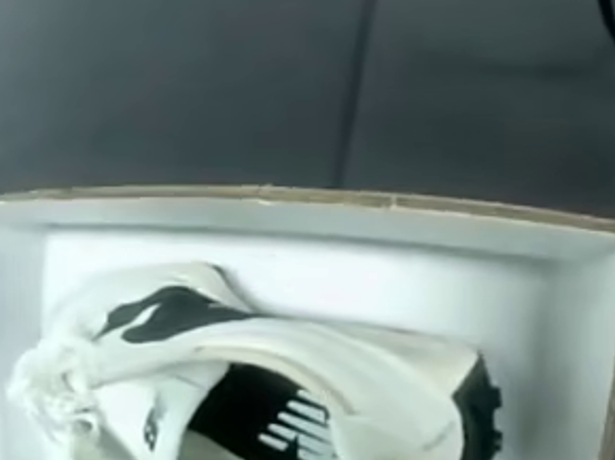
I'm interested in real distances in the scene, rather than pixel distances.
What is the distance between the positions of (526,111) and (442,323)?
0.443 ft

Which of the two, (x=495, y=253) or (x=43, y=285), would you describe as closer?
(x=495, y=253)

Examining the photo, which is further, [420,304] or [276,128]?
[276,128]

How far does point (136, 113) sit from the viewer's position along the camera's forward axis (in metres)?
0.319

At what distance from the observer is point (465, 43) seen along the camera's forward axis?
0.253 meters

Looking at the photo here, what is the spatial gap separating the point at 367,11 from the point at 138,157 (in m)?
0.188

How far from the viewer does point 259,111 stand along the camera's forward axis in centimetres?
28.6

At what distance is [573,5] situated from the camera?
0.236 metres

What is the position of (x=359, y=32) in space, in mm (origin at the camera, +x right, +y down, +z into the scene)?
(29, -131, 274)

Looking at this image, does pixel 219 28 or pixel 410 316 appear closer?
pixel 410 316

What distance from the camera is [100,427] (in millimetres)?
186

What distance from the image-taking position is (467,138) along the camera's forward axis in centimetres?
24.4

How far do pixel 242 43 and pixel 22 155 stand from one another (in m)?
0.238

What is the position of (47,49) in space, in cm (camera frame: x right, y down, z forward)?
(-26.9, -19.2, 37.7)

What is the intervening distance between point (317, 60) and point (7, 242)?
25.4cm

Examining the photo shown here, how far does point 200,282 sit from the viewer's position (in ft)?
0.820

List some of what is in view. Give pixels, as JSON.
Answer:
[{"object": "white cardboard shoebox", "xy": [601, 418]}, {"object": "white-and-navy lace-up sneaker", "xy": [270, 418]}]

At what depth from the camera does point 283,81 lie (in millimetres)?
284
